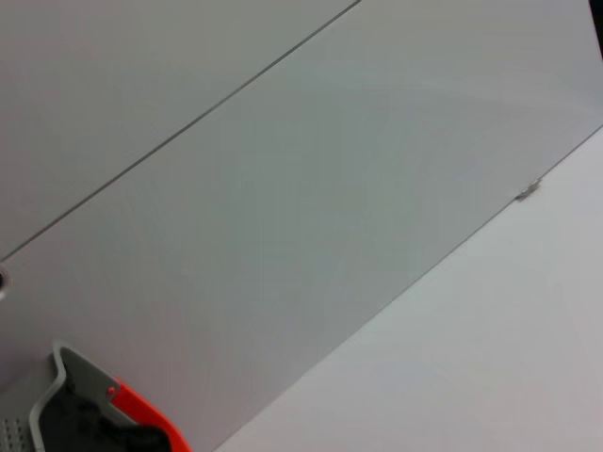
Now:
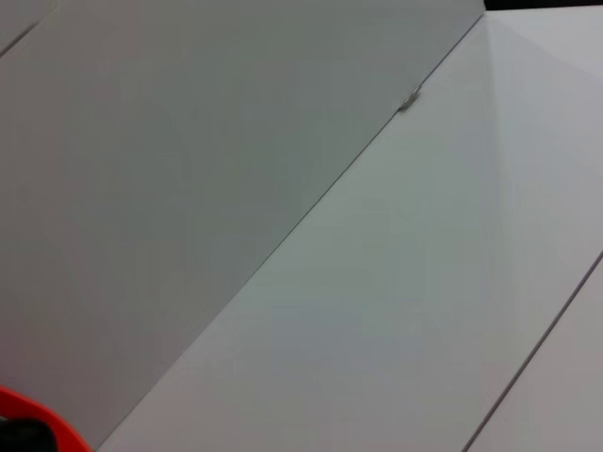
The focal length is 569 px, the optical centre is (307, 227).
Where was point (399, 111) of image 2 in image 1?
[516, 199]
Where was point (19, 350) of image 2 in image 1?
[155, 364]
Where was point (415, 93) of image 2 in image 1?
[535, 185]
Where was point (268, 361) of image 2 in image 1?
[363, 416]
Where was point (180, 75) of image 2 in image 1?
[326, 150]
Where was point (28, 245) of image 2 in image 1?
[181, 276]
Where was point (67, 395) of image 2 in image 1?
[183, 411]
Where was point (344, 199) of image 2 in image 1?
[452, 275]
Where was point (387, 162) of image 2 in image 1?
[499, 247]
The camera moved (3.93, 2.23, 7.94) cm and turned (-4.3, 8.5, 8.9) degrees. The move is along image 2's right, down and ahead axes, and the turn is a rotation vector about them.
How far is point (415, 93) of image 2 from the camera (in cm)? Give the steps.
Match in image 1: (535, 185)
Lens distortion: small
Without the rotation = (535, 185) rotated by (4.3, -8.5, -8.9) degrees = (432, 117)
Parallax in y = 117 - 93 = 24 px
Pixels from centre = 117 - 227 = -110 px
Depth = (focal length · move down - pixels from centre · move ahead) / parallax = (569 · 2.23 - (-110) · 7.94) / 24 = (1268.87 - (-873.4)) / 24 = 2142.27 / 24 = 89.3 cm
